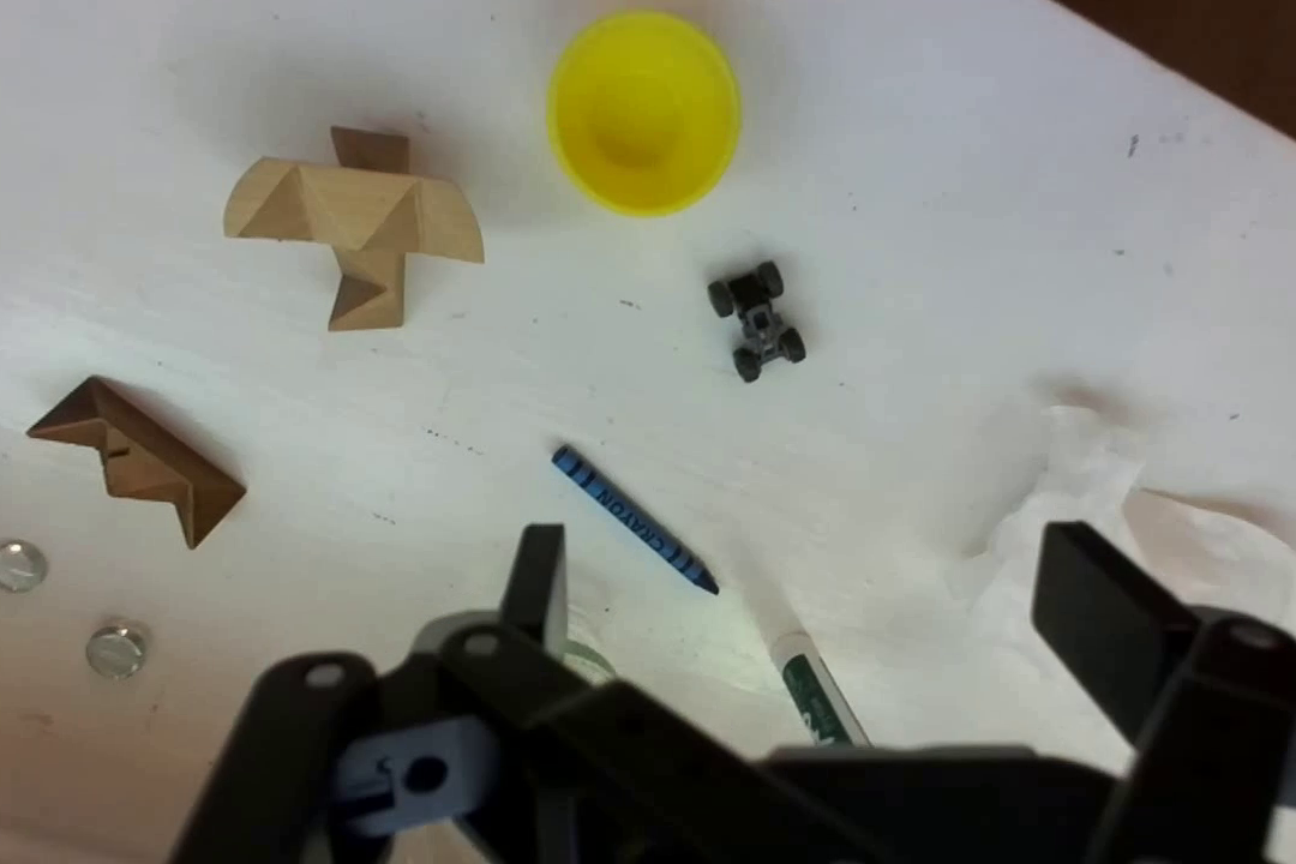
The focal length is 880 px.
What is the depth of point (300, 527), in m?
0.322
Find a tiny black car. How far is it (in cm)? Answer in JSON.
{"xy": [757, 321], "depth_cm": 31.0}
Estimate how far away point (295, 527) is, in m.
0.322
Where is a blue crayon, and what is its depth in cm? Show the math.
Position in the image: (635, 517)
Edge pixels: (557, 450), (719, 590)
Apparent span = √((719 - 557)² + (590 - 450)²) = 214 px
True span ≈ 8.4 cm
Depth = focal length · true span / apparent span = 880 · 8.4 / 214 = 34.5 cm
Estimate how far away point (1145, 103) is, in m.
0.312
